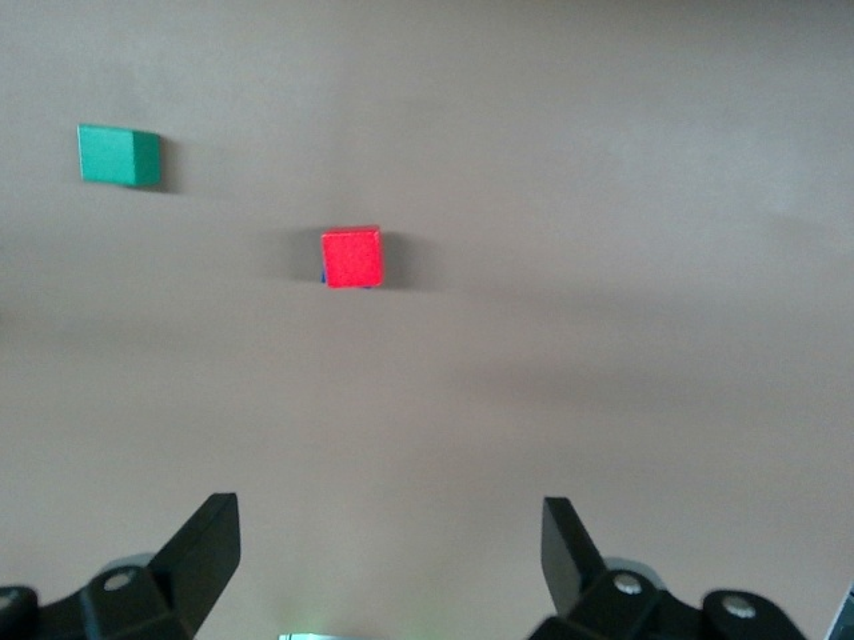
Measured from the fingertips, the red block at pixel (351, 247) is 36 cm away.
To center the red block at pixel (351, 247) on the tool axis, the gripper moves 6 cm to the left and 9 cm up.
